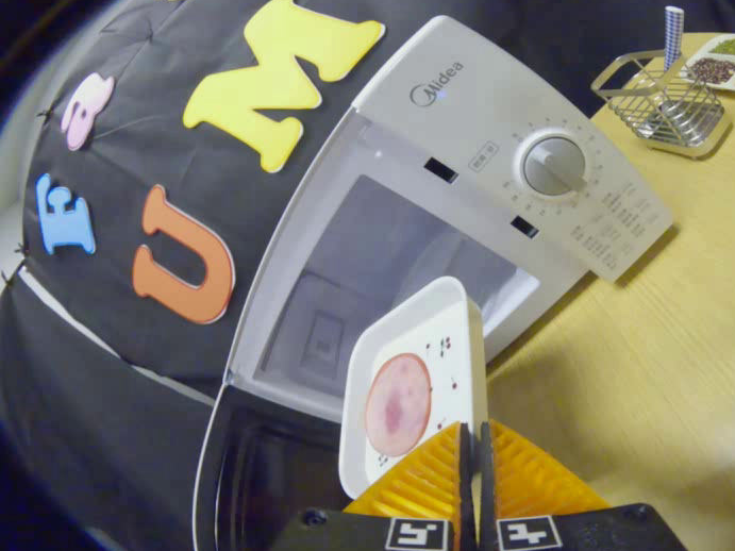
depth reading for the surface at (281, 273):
27.2 cm.
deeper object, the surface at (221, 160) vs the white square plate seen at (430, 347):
The surface at (221, 160).
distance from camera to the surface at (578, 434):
19.4 cm.
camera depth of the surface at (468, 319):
17.8 cm.
